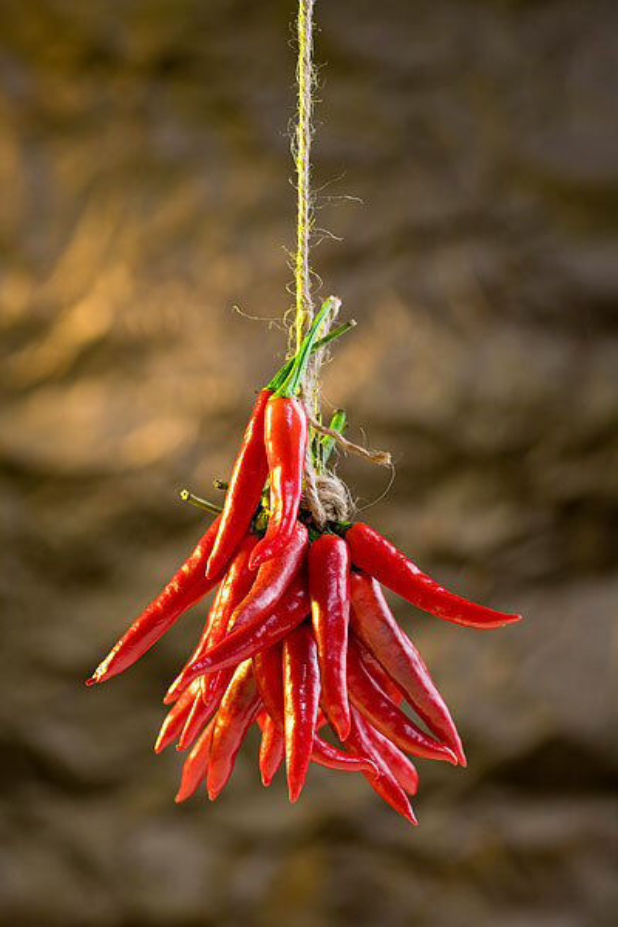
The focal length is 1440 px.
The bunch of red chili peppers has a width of fifteen centimetres.
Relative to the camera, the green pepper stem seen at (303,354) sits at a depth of forty-nine centimetres.
